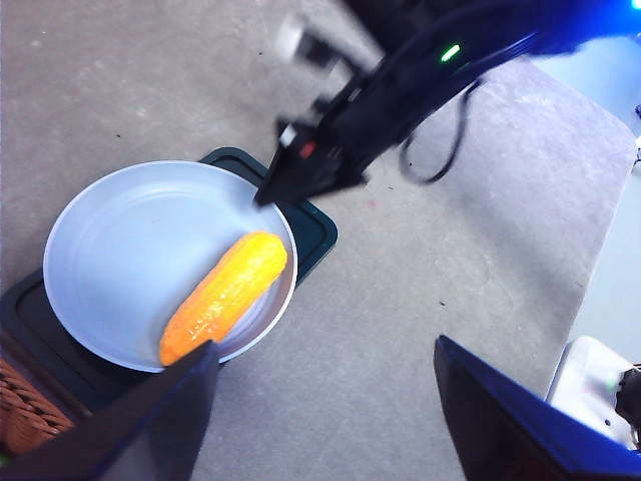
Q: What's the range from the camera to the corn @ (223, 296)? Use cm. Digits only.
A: 35.7
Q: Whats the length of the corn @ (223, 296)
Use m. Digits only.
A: 0.135
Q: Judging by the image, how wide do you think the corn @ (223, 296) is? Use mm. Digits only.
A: 43
